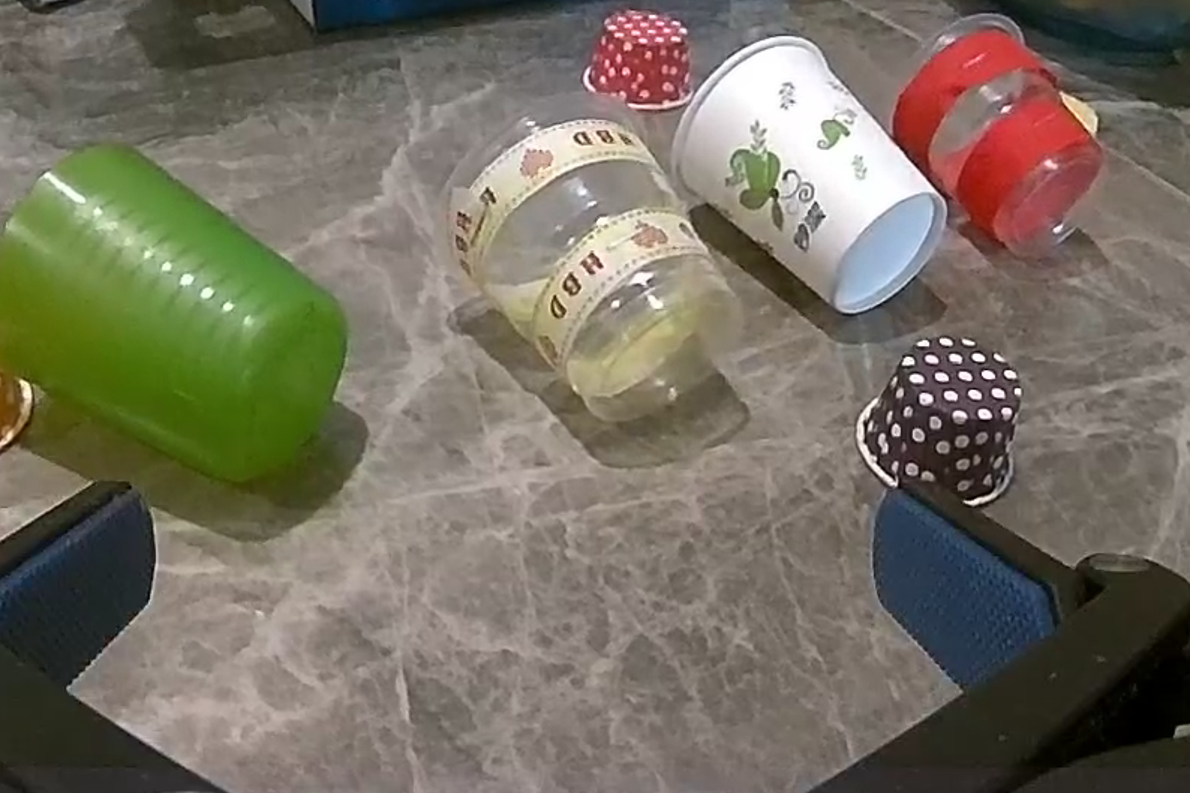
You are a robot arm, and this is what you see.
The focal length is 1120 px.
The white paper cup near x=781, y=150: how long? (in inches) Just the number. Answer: 3.8
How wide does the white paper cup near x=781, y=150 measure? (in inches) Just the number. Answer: 2.3
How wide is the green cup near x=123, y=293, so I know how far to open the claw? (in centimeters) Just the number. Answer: 6.2
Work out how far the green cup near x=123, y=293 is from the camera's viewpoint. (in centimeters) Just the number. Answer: 26.5
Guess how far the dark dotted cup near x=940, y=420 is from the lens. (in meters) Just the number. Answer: 0.289
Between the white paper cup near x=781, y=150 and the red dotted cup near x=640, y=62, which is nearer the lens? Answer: white paper cup
